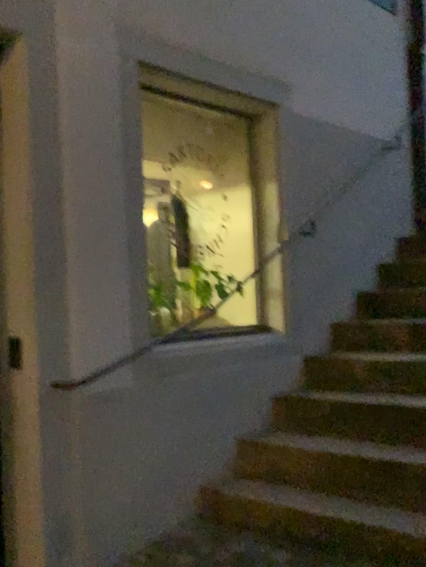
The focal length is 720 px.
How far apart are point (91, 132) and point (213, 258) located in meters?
1.37

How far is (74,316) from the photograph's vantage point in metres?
2.75

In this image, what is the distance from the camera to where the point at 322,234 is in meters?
4.25

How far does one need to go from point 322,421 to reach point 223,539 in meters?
0.86

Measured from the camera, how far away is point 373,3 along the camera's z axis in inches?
198

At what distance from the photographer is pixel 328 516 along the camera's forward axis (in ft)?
9.45

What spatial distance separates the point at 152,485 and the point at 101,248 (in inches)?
40.7

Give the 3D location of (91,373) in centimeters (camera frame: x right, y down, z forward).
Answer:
(-48, 35, 281)

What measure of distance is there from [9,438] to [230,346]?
4.04ft

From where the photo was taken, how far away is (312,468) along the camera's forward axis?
10.8 ft

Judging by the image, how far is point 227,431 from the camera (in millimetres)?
3499

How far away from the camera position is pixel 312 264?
164 inches

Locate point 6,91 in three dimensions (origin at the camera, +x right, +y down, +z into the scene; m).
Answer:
(-0.78, -0.73, 2.70)

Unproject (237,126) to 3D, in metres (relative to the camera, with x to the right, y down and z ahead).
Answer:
(0.14, -0.90, 4.17)

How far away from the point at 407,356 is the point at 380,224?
1.17m

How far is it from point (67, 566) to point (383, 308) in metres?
2.59

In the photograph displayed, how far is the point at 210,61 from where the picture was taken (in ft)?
11.5

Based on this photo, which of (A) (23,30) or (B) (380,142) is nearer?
(A) (23,30)

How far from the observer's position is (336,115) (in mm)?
4447
